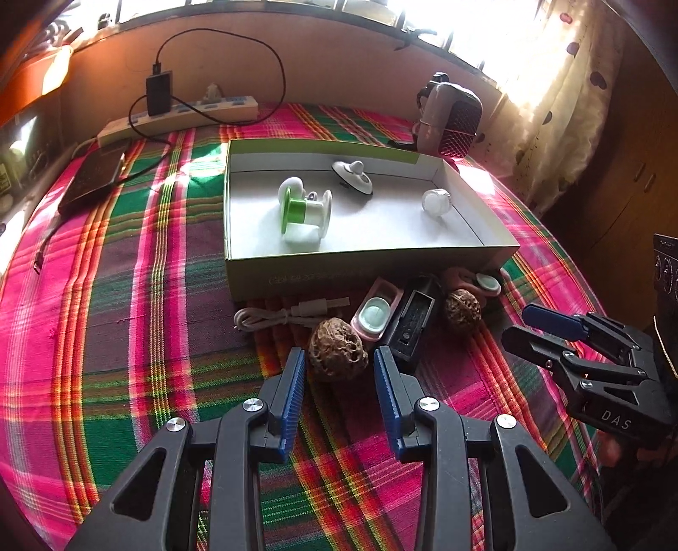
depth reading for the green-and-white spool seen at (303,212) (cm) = 16.5
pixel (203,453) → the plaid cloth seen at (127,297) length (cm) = 11.7
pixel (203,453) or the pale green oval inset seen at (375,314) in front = pixel (203,453)
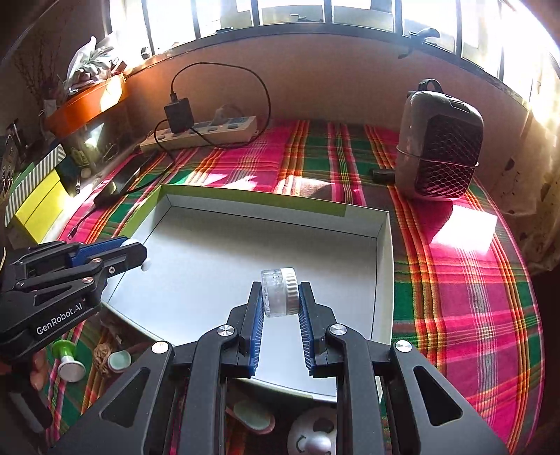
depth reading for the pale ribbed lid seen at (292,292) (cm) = 10.5
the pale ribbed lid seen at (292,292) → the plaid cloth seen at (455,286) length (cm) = 16.6
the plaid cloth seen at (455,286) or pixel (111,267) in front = pixel (111,267)
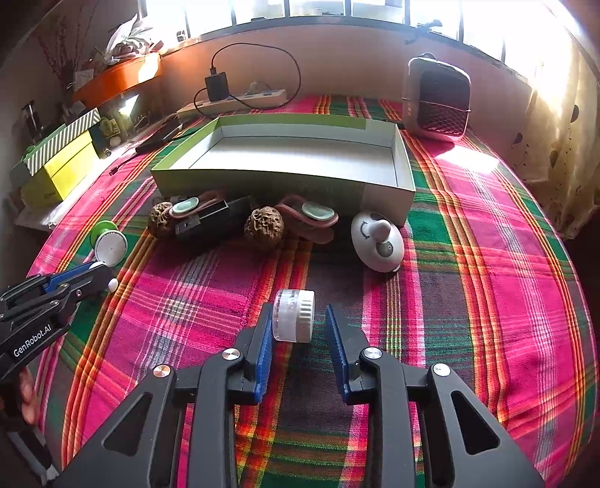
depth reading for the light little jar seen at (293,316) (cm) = 10.8
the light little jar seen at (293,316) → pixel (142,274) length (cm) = 13.1
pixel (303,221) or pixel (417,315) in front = pixel (417,315)
